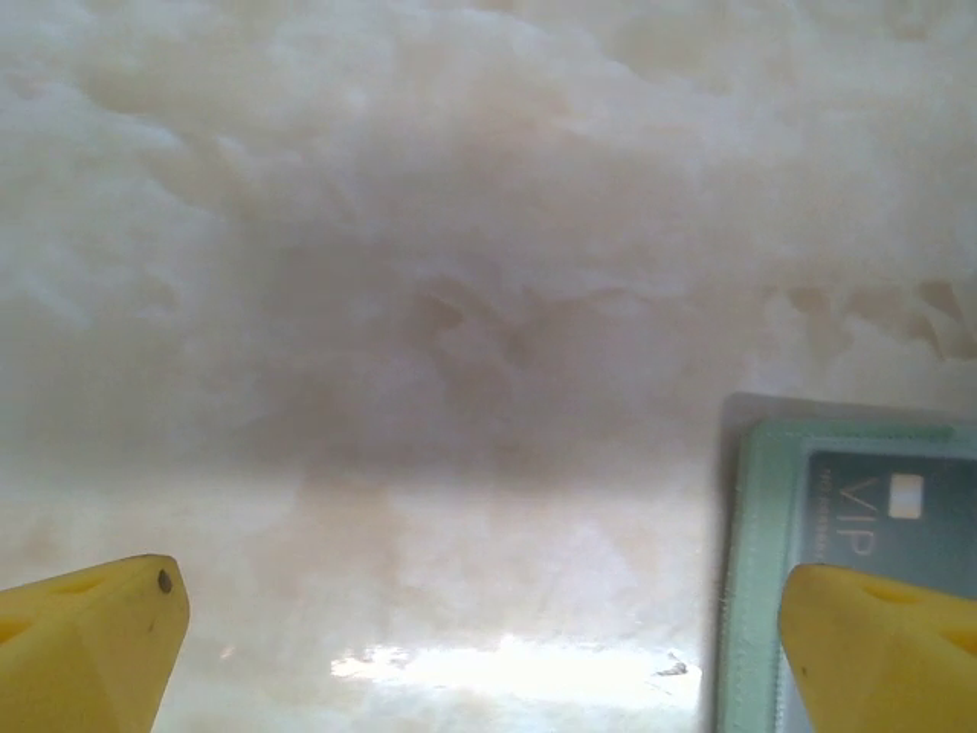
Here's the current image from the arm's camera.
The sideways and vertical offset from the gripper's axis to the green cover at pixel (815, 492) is 8 cm to the right and 2 cm down.
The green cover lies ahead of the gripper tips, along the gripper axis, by 5 cm.
